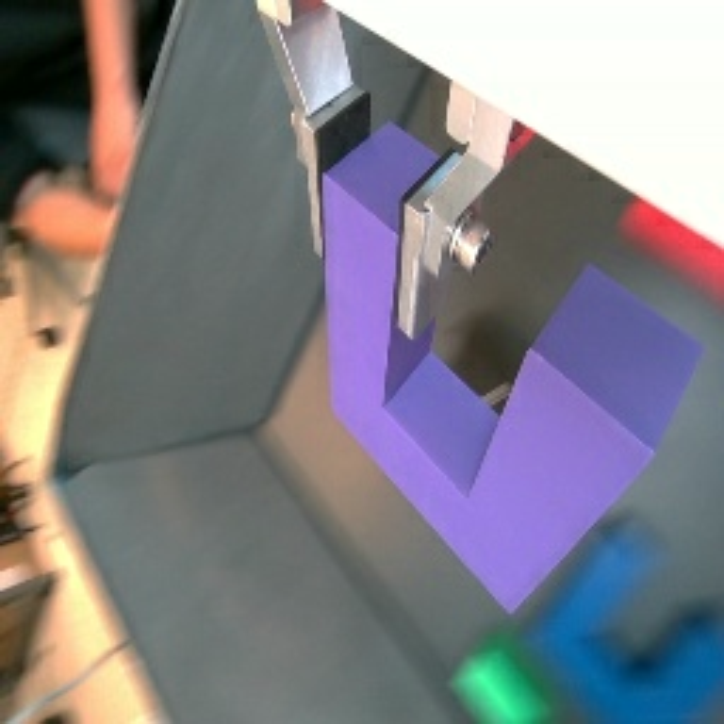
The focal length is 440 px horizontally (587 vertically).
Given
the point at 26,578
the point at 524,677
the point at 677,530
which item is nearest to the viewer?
the point at 677,530

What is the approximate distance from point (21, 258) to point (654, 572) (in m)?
2.898

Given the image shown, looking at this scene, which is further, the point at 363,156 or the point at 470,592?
the point at 470,592

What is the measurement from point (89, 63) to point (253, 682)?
753mm

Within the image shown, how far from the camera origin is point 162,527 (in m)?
0.482

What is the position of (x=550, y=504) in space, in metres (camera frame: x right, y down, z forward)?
(0.058, 0.032, 0.129)

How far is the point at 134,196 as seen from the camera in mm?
426

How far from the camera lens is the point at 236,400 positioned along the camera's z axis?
20.10 inches

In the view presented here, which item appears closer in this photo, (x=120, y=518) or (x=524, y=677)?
(x=524, y=677)

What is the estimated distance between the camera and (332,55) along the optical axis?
0.129 metres

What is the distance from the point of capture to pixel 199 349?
0.486 meters

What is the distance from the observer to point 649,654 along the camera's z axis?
0.345 meters

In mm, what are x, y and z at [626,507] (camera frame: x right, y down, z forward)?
(220, 89, 353)

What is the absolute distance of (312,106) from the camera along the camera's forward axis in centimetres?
13.0

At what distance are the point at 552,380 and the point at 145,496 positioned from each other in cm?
49.4

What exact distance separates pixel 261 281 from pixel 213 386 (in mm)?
110

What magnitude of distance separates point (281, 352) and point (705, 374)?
38.6cm

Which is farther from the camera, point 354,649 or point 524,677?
point 354,649

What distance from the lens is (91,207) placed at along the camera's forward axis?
0.628 m

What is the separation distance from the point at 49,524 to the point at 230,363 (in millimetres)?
2318

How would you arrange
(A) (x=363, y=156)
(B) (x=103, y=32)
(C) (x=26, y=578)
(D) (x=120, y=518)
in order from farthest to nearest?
(C) (x=26, y=578) > (B) (x=103, y=32) > (D) (x=120, y=518) > (A) (x=363, y=156)

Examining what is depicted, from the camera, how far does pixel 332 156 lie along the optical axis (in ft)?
0.450

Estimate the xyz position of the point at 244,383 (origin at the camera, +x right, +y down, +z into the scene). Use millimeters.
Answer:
(-125, 19, 506)
